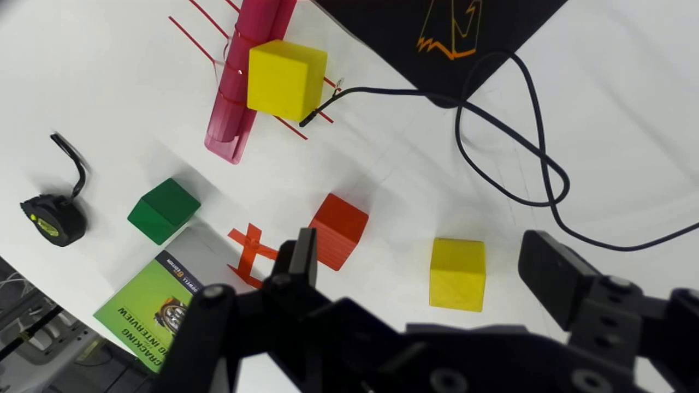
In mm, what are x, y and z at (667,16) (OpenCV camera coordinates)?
(214, -124, 269)

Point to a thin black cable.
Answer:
(508, 131)

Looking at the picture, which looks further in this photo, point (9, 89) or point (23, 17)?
point (9, 89)

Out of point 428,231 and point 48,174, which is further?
point 48,174

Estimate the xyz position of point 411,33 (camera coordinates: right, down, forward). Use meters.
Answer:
(0.049, -0.133, 0.319)

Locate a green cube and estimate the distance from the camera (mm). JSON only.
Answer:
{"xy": [163, 210], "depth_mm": 480}

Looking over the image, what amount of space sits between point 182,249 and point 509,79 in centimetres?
43.9

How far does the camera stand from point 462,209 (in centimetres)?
39.1

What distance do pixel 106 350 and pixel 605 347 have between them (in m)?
3.770

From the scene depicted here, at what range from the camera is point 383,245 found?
445 mm

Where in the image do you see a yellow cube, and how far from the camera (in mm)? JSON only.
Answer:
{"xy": [458, 274], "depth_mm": 367}

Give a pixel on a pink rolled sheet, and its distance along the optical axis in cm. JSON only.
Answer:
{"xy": [238, 82], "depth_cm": 36.9}

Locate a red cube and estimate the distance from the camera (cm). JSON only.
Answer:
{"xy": [338, 231], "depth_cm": 39.1}

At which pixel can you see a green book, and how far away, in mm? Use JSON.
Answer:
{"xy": [147, 311], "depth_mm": 594}

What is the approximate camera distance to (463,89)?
33.0cm

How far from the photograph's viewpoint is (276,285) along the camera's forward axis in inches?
4.47

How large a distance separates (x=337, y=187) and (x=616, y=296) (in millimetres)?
327

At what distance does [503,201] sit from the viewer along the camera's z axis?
37.4cm

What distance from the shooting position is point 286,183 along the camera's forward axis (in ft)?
1.450

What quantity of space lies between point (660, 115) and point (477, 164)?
13.7 cm

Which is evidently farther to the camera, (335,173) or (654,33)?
(335,173)

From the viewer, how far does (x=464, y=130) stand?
13.76 inches

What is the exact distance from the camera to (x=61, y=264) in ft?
2.341
